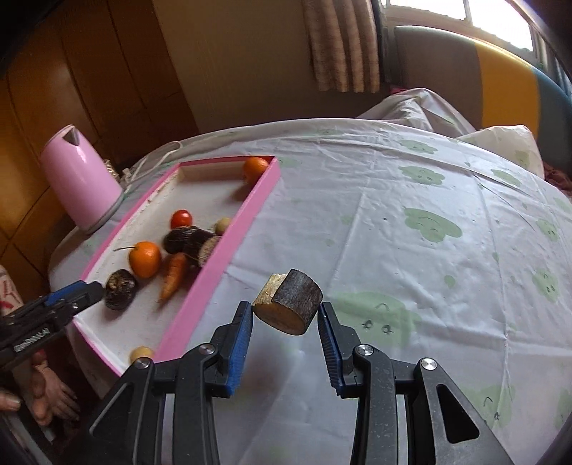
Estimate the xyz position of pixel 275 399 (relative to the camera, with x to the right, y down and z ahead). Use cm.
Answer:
(-0.6, 9.9, 12.1)

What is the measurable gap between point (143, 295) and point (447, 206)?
35.4cm

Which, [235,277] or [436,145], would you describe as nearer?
[235,277]

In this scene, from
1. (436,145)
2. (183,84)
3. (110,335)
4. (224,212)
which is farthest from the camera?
(183,84)

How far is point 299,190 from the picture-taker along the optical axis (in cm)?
26.5

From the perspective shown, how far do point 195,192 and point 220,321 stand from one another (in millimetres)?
214

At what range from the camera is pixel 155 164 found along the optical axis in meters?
0.47

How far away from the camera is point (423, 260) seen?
0.17 metres

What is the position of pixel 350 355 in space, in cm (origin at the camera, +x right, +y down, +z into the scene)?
(2.5, 4.0, 7.4)

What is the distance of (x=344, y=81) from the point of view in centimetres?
73.9

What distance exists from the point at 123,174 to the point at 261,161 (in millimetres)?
507

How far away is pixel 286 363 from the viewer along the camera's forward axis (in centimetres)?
13.8

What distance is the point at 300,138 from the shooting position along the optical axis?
357 mm

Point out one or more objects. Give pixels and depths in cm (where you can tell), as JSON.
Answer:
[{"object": "small pale ball", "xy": [140, 354]}, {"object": "sofa", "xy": [501, 93]}, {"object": "dark-skinned cut chunk", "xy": [289, 307], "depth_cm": 10.3}]

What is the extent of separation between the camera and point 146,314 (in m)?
0.18

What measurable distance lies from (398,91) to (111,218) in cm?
94.4

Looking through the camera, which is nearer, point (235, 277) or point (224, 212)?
point (235, 277)

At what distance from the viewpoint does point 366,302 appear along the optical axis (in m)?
0.16
